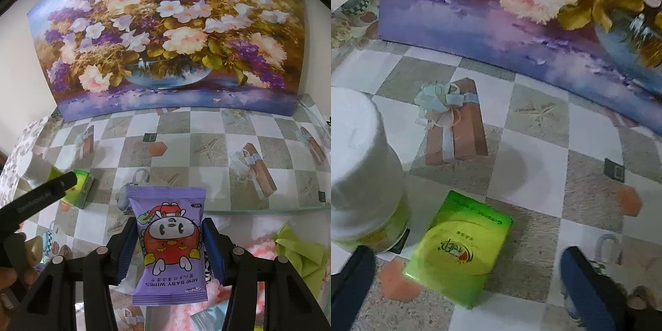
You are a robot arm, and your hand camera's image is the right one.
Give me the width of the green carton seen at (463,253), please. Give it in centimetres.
4.6 cm, roughly.
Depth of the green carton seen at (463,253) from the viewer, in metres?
It's about 0.151 m away.
